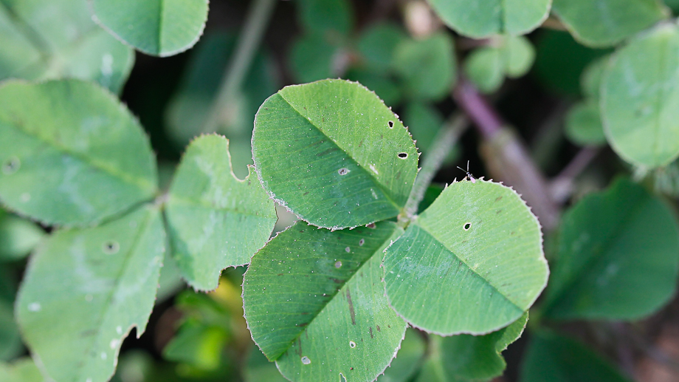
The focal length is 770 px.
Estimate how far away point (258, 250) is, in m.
0.07
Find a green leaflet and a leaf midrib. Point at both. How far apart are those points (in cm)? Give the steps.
Green leaflet: pixel (89, 297), depth: about 8.4 cm
Leaf midrib: pixel (349, 155), depth: about 7.1 cm
Offset across the image: about 3.2 cm
Depth offset = 8.4 - 7.1 = 1.3 cm
Straight-line distance = sqrt(offset across the image^2 + depth offset^2) = sqrt(3.2^2 + 1.3^2) = 3.5 cm
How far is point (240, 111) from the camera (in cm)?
11.7
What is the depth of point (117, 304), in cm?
8.1
